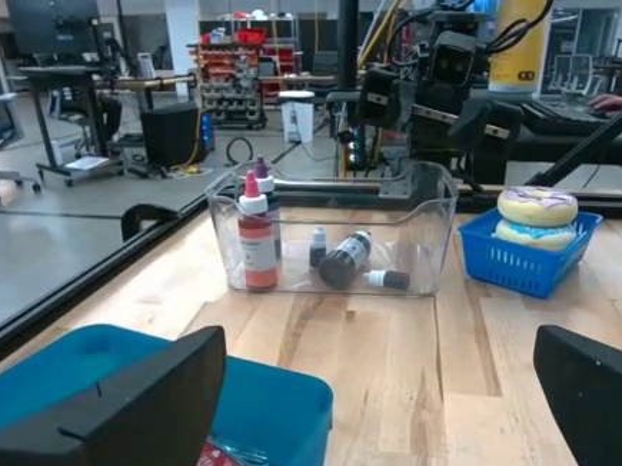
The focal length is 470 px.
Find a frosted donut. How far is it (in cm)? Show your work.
Pixel: (532, 206)
Edges: (498, 206), (576, 206)
Size in pixels = 576 − 498 = 78 px
Actual size ≈ 7.8 cm
Distance = focal length × actual size ÷ size in pixels = 470 × 7.8 ÷ 78 = 47.0 cm
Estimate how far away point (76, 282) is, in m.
0.476
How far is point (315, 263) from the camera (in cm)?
47.2
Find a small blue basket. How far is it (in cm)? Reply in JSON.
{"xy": [526, 269], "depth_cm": 46.7}
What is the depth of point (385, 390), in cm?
34.7
